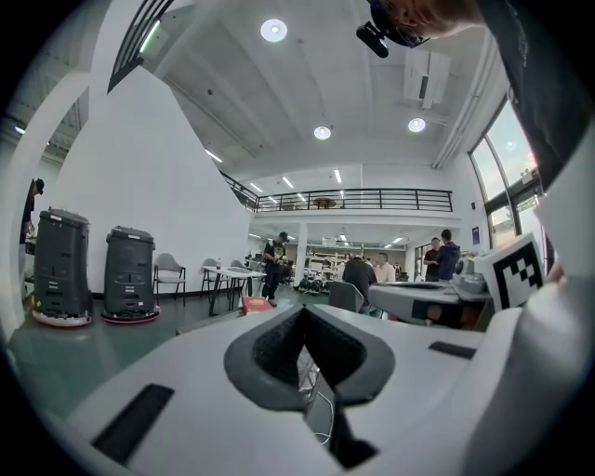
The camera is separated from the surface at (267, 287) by 2.82 meters.
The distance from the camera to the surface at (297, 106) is 3.73 meters.
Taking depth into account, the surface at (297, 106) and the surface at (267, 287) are 5.62 meters apart.
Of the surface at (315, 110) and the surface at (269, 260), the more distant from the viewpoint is the surface at (315, 110).
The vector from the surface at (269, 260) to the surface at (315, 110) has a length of 5.04 meters.
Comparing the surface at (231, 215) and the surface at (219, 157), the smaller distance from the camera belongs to the surface at (231, 215).
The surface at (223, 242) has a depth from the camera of 2.93 meters.
